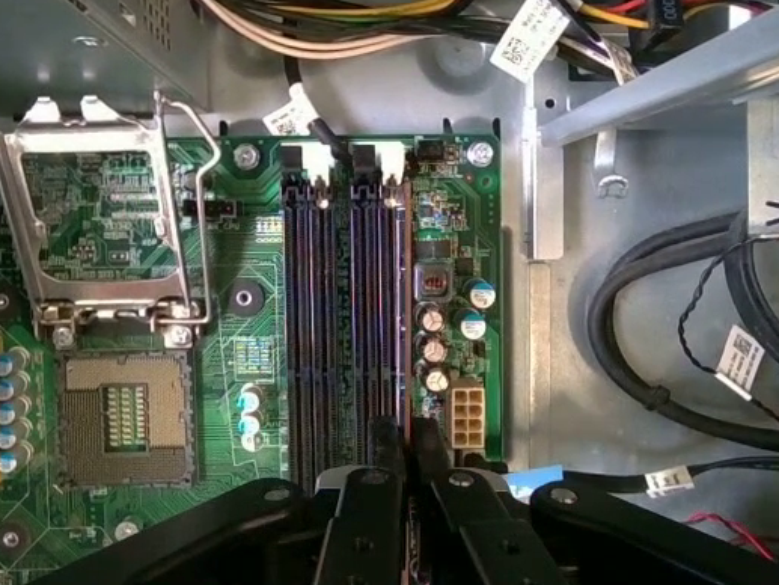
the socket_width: 3.9 cm
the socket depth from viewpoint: 18.3 cm
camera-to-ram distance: 17.6 cm
